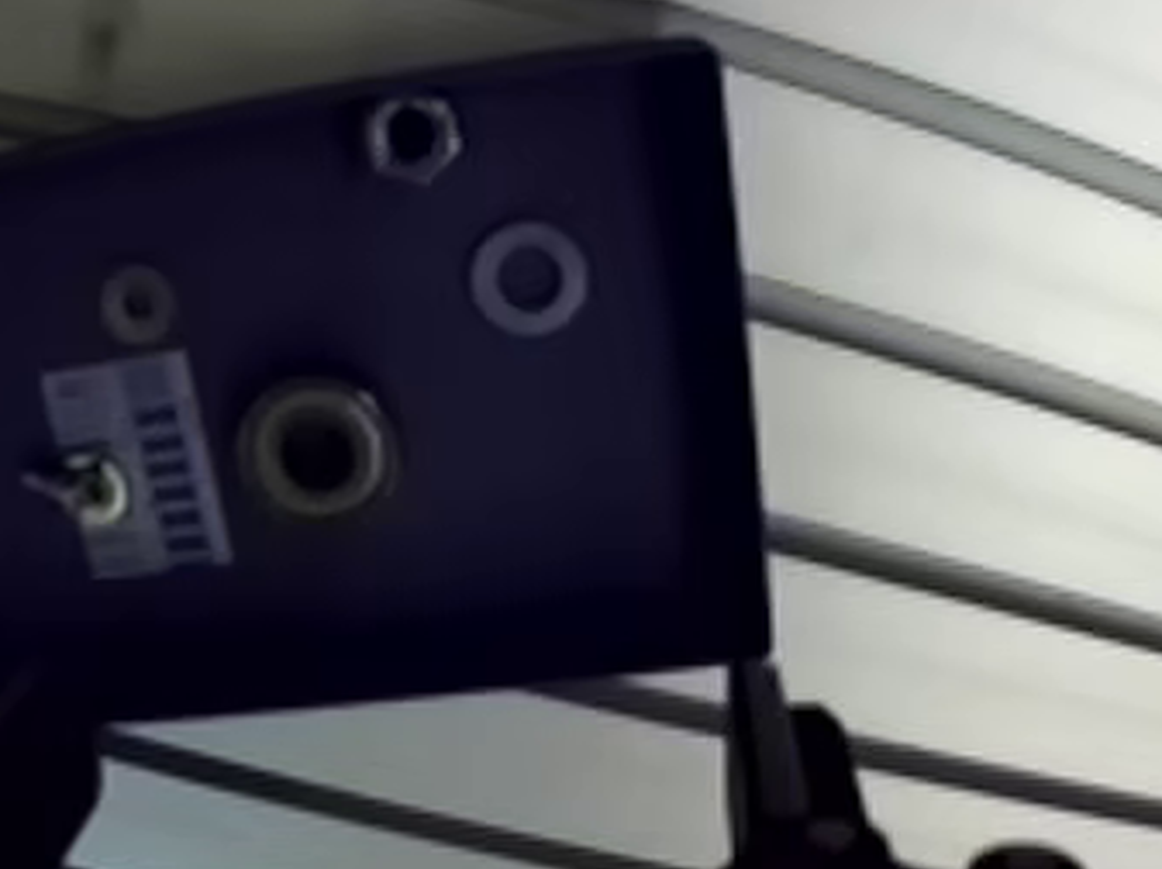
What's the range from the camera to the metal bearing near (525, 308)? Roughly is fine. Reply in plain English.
The depth is 264mm.
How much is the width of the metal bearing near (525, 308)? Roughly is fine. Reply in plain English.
23mm
